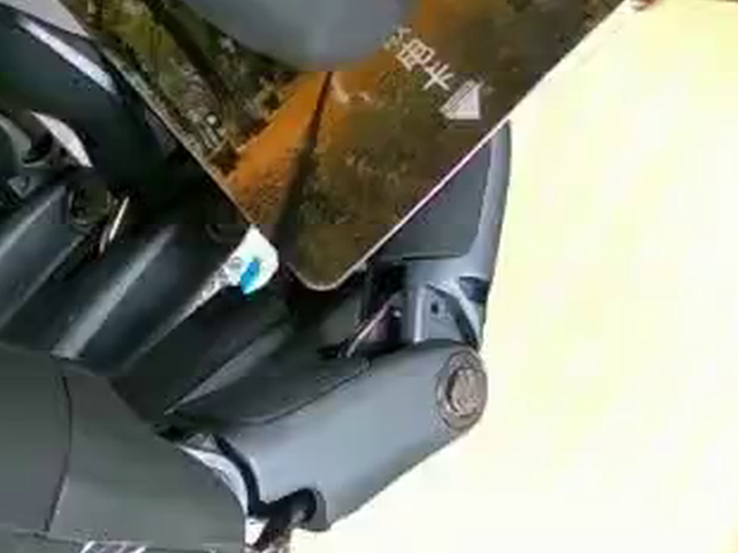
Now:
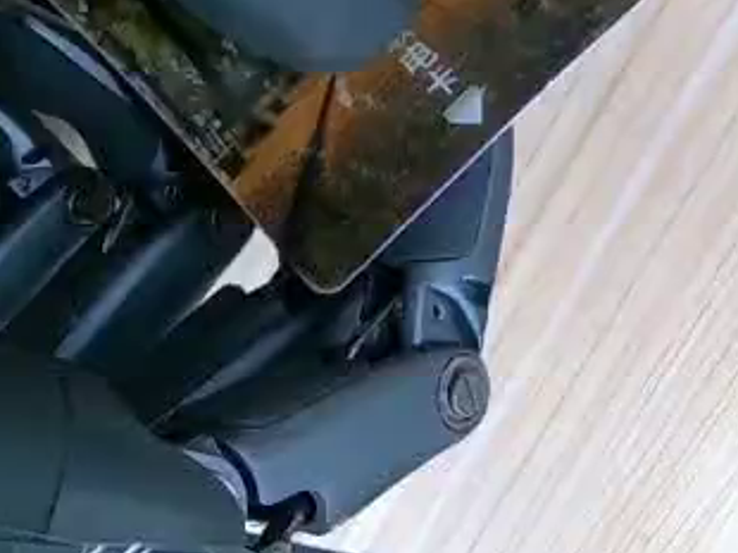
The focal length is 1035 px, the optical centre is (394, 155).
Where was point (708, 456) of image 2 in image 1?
out of view
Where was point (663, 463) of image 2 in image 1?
out of view
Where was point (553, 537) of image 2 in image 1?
out of view
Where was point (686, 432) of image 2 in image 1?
out of view
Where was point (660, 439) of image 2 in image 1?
out of view
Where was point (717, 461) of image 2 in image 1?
out of view
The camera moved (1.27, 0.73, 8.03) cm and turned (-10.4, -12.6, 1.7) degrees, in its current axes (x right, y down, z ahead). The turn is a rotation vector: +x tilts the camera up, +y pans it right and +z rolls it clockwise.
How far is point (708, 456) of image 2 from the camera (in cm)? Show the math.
Match in image 1: out of view, so can't triangulate
Depth: about 26.2 cm
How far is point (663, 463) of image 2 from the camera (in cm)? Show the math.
Match in image 1: out of view, so can't triangulate
Depth: about 25.8 cm
